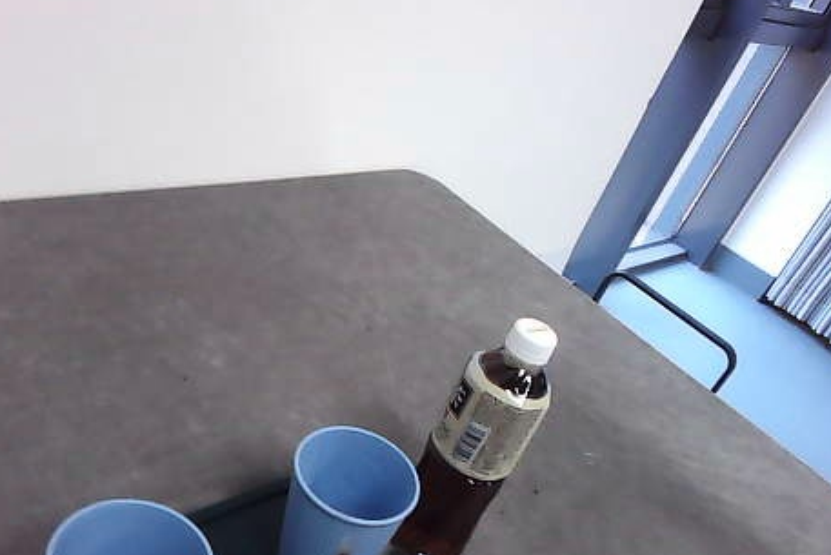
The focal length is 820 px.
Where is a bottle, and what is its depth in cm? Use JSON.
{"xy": [500, 397], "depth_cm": 54.3}
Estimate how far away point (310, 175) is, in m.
1.117
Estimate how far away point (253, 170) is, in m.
1.043
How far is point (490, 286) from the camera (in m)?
1.037
